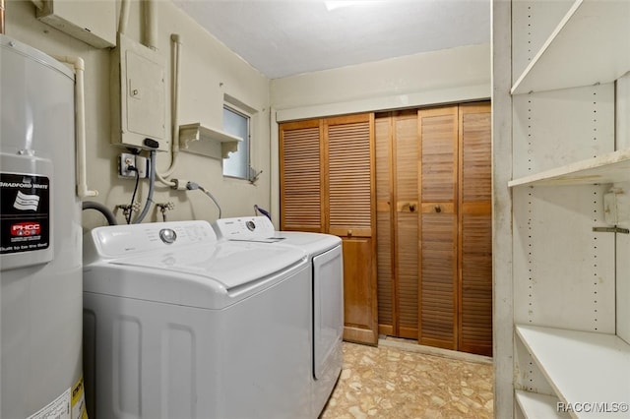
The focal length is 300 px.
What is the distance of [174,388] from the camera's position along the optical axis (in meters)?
0.88

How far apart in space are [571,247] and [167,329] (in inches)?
55.7

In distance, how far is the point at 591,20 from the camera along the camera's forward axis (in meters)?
0.71

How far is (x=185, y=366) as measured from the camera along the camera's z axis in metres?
0.86

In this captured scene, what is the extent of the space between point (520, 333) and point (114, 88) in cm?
203

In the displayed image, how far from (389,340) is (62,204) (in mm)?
2439

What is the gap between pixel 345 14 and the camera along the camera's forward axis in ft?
6.10

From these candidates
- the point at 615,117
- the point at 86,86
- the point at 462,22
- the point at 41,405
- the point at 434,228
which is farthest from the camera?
the point at 434,228

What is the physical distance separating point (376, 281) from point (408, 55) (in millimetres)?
1882

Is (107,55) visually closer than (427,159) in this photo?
Yes

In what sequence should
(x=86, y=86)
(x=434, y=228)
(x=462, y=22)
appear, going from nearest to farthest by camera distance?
(x=86, y=86) → (x=462, y=22) → (x=434, y=228)

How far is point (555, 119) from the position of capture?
111 centimetres

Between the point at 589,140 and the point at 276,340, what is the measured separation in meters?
1.35

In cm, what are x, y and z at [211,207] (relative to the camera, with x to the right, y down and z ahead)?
(-73, -2, 208)

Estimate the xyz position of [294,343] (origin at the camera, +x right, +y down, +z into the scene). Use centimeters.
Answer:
(-9, 58, 127)

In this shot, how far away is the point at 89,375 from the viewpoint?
104cm

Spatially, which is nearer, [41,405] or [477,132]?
[41,405]

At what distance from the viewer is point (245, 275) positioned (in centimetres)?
94

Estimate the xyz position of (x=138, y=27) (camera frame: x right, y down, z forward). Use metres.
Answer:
(-0.93, -0.96, 1.57)

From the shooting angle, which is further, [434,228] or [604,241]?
[434,228]

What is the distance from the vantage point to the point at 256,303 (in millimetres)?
981

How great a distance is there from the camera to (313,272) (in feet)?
4.88

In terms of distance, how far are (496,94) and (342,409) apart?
1.80m
